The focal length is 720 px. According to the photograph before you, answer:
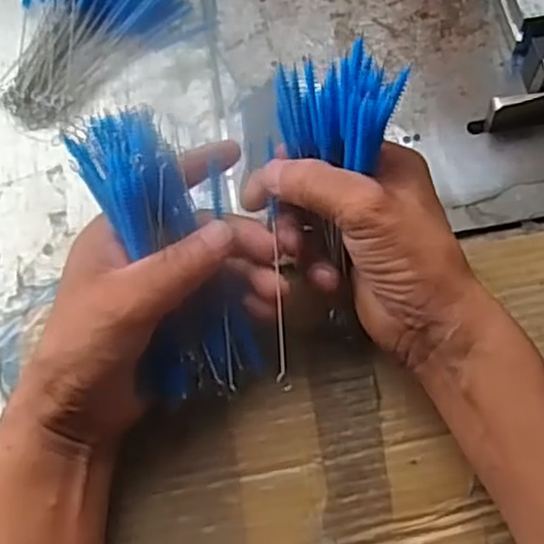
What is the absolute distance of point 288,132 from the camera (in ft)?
1.208

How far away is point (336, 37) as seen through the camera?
0.484 m

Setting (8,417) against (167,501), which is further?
(167,501)

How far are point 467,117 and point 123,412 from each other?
0.270 m

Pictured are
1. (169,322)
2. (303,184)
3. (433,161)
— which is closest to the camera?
(303,184)

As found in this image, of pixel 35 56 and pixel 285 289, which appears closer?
pixel 285 289

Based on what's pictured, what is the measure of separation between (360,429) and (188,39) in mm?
290

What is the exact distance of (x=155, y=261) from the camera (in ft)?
1.196

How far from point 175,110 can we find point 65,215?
0.099m

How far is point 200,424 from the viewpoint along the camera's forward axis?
1.388 feet

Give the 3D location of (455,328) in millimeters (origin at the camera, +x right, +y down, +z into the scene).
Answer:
(86, 25, 340)

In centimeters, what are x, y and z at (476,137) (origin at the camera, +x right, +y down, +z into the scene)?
(13.2, -8.7, 45.2)

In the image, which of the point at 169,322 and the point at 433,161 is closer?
the point at 169,322

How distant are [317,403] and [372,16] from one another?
0.867 ft

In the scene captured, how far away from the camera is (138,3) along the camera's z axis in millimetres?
510

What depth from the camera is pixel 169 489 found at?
1.367ft

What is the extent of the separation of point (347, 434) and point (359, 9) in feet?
0.932

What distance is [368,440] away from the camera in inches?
16.10

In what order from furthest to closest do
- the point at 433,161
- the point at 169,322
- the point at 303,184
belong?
the point at 433,161
the point at 169,322
the point at 303,184

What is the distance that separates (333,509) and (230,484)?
0.056 meters

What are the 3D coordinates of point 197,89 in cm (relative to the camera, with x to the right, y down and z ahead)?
(-5.2, -12.8, 49.7)

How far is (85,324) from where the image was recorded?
358 millimetres

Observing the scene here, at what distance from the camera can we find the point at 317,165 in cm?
34.4
